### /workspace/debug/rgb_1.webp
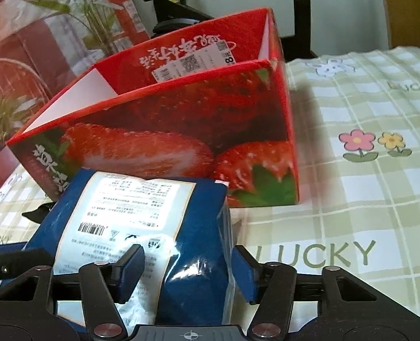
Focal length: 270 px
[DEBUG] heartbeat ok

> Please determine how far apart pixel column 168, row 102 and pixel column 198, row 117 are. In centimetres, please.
2.3
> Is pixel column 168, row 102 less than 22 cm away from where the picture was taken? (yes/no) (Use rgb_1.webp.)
yes
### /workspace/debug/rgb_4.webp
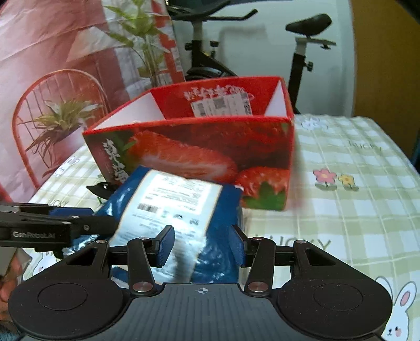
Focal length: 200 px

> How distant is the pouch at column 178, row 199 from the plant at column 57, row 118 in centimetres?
64.7
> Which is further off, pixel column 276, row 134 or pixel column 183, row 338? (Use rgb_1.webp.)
pixel column 276, row 134
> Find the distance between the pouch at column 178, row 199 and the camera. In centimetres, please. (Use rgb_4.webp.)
19.9
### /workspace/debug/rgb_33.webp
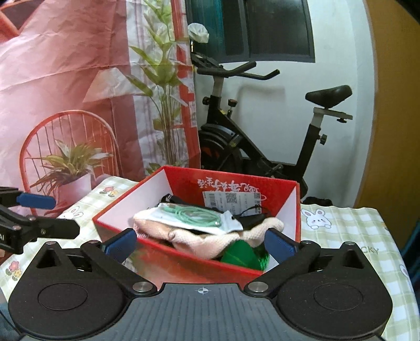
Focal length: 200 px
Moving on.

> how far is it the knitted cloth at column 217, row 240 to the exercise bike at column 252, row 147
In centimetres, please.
87.9
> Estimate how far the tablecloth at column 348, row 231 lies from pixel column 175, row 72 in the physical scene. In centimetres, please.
96.9
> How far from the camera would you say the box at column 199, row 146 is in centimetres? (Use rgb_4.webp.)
21.7
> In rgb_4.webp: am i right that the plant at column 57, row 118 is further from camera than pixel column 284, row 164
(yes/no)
yes
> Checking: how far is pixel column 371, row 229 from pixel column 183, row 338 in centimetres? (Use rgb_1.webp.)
18.1
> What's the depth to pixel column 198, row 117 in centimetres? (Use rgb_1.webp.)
18.4
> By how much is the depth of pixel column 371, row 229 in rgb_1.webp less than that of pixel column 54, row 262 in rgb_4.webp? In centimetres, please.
6.3
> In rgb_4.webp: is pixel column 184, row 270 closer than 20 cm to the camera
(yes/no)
yes
